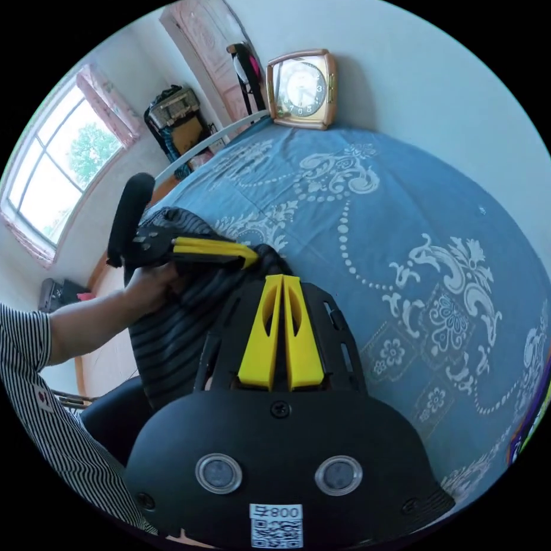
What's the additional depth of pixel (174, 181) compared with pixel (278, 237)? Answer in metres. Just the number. 1.972
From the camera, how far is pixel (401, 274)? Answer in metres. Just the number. 0.248
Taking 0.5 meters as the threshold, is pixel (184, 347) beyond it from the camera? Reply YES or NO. NO
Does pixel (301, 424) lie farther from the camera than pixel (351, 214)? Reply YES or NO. NO
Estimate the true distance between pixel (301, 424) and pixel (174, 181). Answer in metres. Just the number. 3.332
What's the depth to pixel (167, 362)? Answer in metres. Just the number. 0.284
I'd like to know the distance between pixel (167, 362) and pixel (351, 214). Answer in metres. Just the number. 0.510
